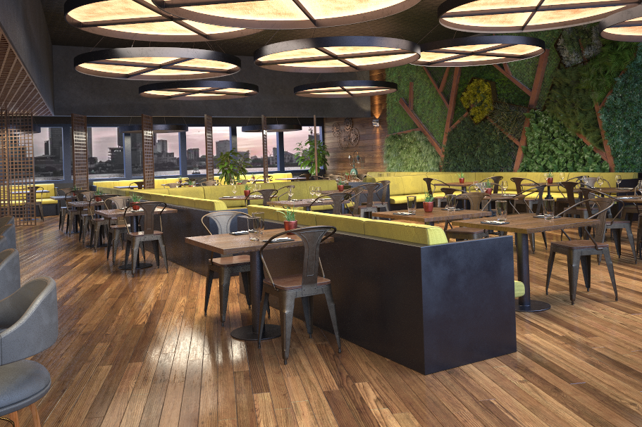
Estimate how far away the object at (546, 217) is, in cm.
571.7
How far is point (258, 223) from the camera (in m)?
5.12
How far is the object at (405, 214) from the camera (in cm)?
653.2
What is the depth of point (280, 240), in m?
4.69
